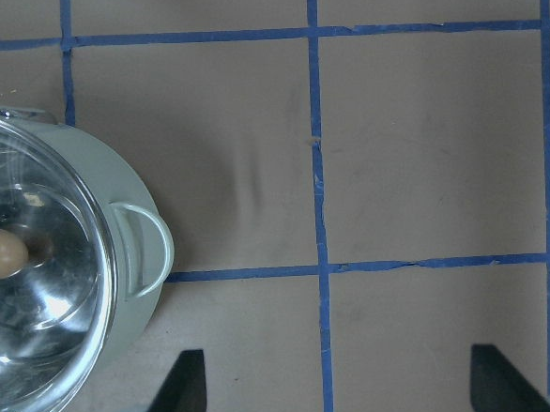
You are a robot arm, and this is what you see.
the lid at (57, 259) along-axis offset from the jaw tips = 23.3 cm.
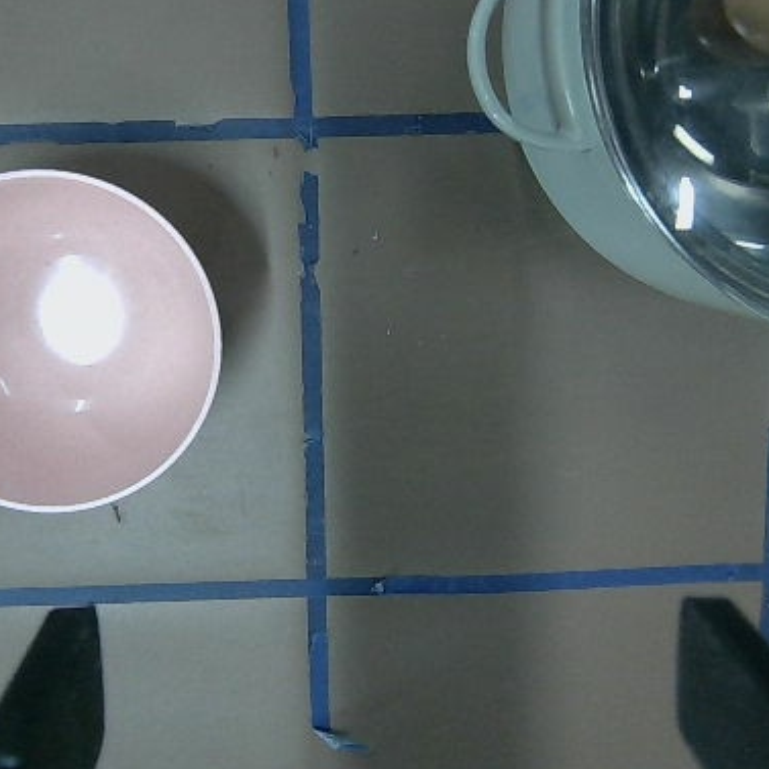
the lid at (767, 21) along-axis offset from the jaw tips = 16.3 cm.
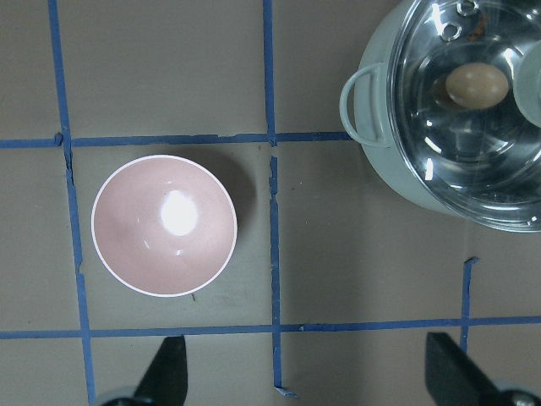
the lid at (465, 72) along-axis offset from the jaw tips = 15.8 cm.
